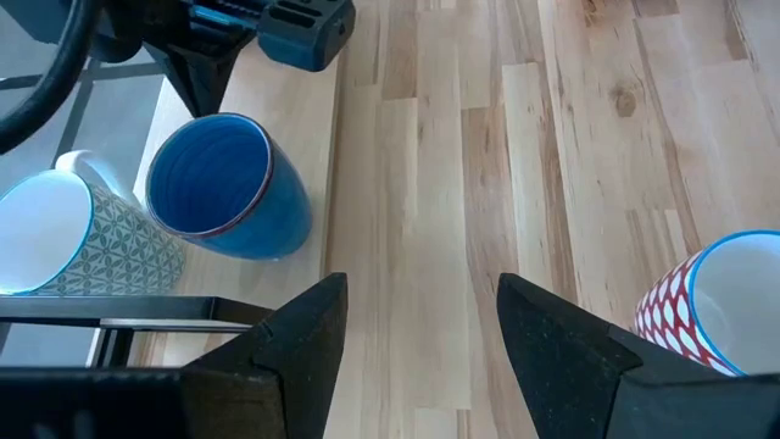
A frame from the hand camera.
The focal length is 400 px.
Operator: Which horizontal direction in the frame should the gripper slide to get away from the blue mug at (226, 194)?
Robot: right
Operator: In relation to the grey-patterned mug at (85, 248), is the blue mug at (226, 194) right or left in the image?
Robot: right
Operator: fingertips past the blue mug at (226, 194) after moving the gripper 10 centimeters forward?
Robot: nope
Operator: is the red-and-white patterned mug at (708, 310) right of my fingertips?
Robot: yep
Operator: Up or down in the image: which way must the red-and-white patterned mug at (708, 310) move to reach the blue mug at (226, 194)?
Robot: up
